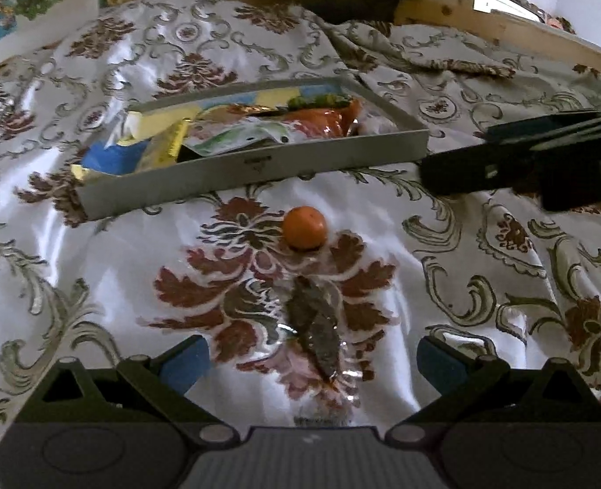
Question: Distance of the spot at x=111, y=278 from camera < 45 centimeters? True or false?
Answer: true

